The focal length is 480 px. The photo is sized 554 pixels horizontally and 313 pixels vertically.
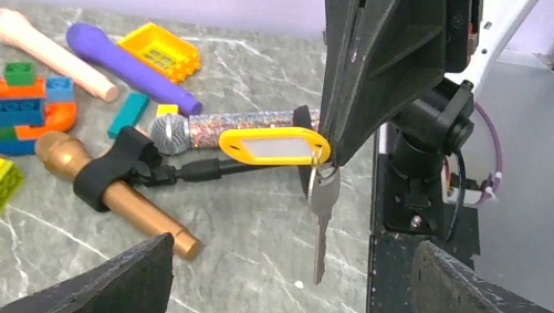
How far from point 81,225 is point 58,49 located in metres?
0.275

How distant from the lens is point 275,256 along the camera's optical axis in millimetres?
523

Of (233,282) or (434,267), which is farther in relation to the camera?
(233,282)

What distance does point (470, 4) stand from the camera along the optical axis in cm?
21.1

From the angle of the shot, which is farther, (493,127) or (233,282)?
(493,127)

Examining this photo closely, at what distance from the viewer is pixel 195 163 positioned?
1.801 ft

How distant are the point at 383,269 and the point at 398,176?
0.419 ft

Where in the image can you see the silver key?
(321,227)

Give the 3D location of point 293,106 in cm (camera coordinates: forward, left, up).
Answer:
(67.8, -2.5, 6.9)

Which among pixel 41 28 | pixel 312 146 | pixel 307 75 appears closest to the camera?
pixel 312 146

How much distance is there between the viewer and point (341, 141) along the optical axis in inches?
7.27

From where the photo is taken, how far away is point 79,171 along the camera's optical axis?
1.762 ft

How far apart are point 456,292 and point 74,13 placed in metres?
0.827

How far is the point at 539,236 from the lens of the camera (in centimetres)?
54.1

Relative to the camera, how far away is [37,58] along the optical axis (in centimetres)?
70.1

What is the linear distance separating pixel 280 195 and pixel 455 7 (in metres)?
0.391

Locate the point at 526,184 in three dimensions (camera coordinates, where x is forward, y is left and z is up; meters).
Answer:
(0.592, -0.323, -0.035)

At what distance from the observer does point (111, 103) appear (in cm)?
66.8
